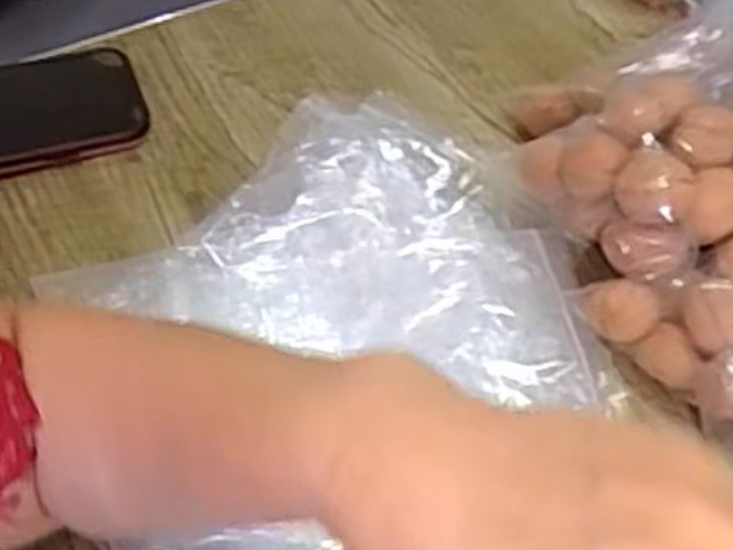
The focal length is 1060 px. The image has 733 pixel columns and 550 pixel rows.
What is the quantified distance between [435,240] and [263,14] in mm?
226

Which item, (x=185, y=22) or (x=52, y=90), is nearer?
(x=52, y=90)

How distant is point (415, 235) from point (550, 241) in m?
0.07

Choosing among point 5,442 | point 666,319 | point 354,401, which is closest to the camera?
point 354,401

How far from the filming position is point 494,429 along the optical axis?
27.5 cm

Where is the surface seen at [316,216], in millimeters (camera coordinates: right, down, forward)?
(-27, -31, 569)

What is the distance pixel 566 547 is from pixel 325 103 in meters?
0.40

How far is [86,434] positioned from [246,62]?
1.167 ft

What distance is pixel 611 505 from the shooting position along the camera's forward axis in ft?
0.81

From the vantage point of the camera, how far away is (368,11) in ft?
2.28

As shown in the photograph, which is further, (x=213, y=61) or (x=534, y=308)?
(x=213, y=61)

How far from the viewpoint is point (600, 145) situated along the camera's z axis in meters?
0.54

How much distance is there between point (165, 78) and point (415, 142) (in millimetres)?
168

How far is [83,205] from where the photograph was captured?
0.59 meters

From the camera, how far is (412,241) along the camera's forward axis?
0.56 metres

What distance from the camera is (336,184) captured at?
0.58 meters

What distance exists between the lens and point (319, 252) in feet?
1.84

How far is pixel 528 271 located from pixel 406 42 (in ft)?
0.67

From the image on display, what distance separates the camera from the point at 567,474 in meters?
0.26

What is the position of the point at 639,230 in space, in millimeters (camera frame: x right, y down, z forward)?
(130, -21, 518)

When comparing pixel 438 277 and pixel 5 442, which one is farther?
pixel 438 277

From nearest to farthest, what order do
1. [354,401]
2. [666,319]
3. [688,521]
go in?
[688,521] → [354,401] → [666,319]

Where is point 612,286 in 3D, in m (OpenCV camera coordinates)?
(0.121, 0.006, 0.535)
